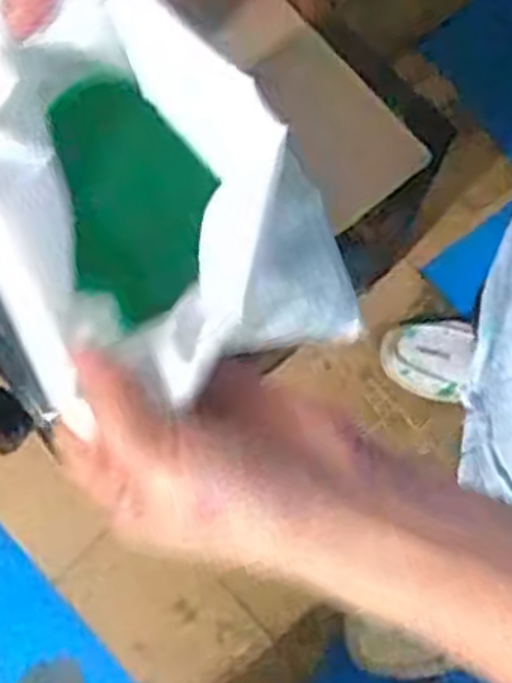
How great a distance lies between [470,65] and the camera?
4.285 feet

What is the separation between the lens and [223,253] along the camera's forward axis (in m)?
0.359

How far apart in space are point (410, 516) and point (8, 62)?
0.229m

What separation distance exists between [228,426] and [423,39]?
1111mm

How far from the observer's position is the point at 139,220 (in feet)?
1.777

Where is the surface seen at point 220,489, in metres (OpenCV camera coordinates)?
(-0.012, 0.048, 0.313)

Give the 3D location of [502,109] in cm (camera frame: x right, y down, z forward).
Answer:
(35.5, -33.6, 130.3)

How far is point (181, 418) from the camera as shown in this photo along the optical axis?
318 millimetres

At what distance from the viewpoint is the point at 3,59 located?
356 millimetres

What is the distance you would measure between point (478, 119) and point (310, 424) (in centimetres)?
108.3

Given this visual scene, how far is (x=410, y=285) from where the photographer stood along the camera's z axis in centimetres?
124.4

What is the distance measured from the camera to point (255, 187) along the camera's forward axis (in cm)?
36.1

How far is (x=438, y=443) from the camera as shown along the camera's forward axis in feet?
3.887

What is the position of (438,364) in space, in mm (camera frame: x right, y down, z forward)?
(232, 27, 1179)

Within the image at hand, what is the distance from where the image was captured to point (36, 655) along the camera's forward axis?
4.024ft

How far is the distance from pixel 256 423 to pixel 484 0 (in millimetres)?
1131

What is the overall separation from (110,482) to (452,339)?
0.900 meters
